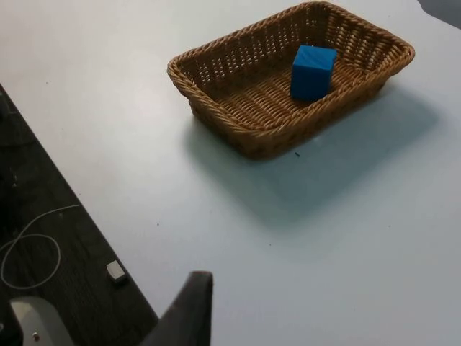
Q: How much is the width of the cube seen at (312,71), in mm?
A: 52 mm
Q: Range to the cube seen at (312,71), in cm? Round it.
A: 57 cm
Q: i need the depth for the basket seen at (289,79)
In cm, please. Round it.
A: 64 cm
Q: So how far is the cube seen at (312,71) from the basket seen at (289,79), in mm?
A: 75 mm
